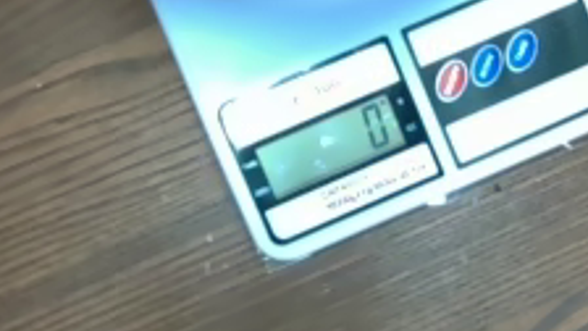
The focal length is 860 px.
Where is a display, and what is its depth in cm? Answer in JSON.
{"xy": [305, 158], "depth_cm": 31.2}
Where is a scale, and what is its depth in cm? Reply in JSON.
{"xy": [395, 88], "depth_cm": 31.4}
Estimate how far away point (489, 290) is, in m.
0.331
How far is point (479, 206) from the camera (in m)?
0.333
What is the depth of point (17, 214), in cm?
32.3
